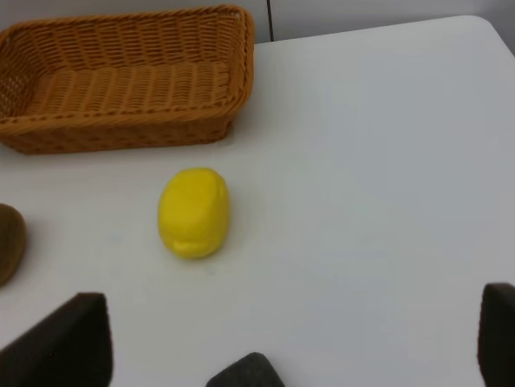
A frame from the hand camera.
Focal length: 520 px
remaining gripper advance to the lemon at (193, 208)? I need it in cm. 28.3 cm
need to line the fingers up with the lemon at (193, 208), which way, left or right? left
